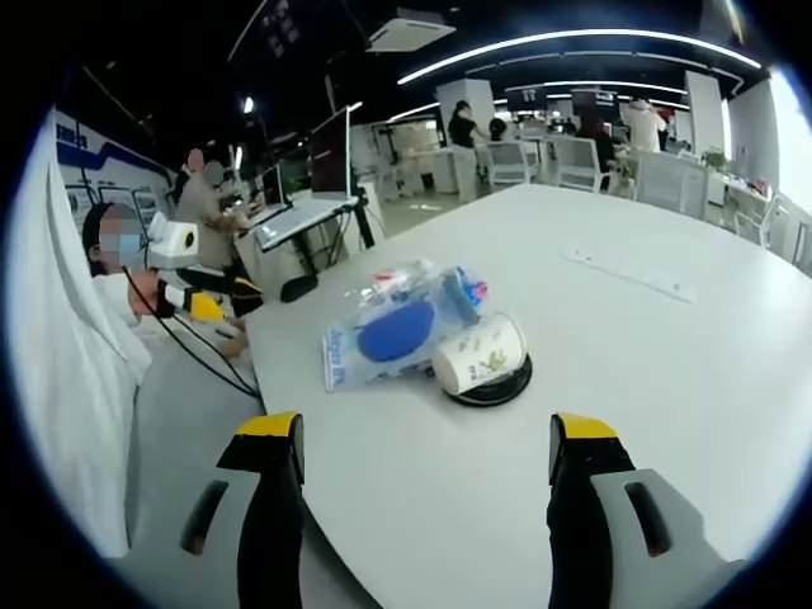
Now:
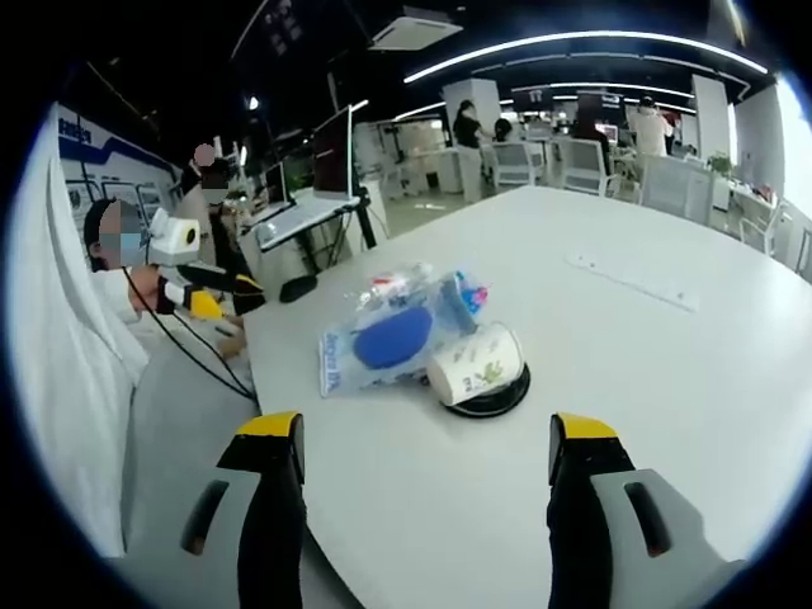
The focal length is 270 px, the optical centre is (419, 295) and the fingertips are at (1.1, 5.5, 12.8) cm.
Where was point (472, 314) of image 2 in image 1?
[474, 306]
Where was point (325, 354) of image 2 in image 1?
[329, 350]
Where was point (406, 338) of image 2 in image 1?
[409, 331]
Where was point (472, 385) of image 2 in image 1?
[477, 373]
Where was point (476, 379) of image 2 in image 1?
[481, 368]
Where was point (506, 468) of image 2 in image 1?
[511, 457]
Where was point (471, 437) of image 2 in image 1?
[475, 426]
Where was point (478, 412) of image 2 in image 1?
[482, 401]
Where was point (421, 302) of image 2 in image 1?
[423, 296]
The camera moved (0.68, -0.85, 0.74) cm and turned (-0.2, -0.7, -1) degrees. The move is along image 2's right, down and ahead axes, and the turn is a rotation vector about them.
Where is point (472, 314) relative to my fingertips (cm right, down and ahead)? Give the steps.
In image 1: (474, 306)
Lens distortion: small
Without the rotation = (474, 306) rotated by (0.2, 0.7, 1) degrees = (477, 306)
Disparity in y = 306 - 314 = -8 px, too small to triangulate
Estimated depth ~ 29.8 cm
Right of the camera = (x - centre x) * depth / focal length = (472 - 419) * 29.8 / 270 = 5.8 cm
Down from the camera = (y - centre y) * depth / focal length = (314 - 295) * 29.8 / 270 = 2.1 cm
Offset = (right, down, depth) - fingertips = (5.8, 2.1, 29.8) - (1.1, 5.5, 12.8) = (4.7, -3.4, 17.0) cm
Between the fingers? no
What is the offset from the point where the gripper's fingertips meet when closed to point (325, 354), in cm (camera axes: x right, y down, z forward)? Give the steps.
In image 1: (329, 350)
Lens distortion: small
Without the rotation = (329, 350) rotated by (0.2, 0.7, 1) degrees = (332, 347)
Disparity in x = 332 - 325 = 7 px, too small to triangulate
Estimated depth ~ 34.5 cm
Right of the camera ~ -12.9 cm
Down from the camera ~ 8.0 cm
Offset = (right, down, depth) - fingertips = (-12.9, 8.0, 34.5) - (1.1, 5.5, 12.8) = (-14.0, 2.5, 21.7) cm
Between the fingers? no
